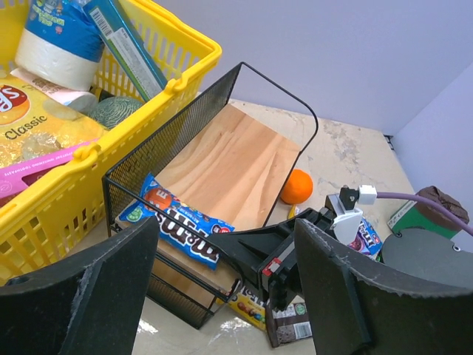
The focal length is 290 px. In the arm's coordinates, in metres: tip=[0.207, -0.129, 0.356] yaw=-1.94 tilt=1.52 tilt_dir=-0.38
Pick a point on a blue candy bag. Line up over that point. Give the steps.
Blue candy bag: at (153, 192)
Spot straight below the gripper: (155, 343)
Gap right in the image ≈ -0.043 m
Gap up in the image ≈ 0.120 m
Image right, in the arm's axes = (cos(yaw), sin(yaw)) = (cos(-1.94), sin(-1.94)) = (-0.361, -0.933)
Image up, in the arm's axes = (-sin(yaw), cos(yaw)) = (0.933, -0.361)
Move = gap right × image right + gap up × image up = -0.043 × (-0.361, -0.933) + 0.120 × (0.933, -0.361) = (0.127, -0.003) m
Goal = tip + move = (0.207, -0.129) + (0.127, -0.003) = (0.334, -0.132) m
Distance to move = √(0.127² + (-0.003)²) = 0.127 m
Lined up to begin with (within 0.02 m)? 0.127 ≥ 0.02, so no
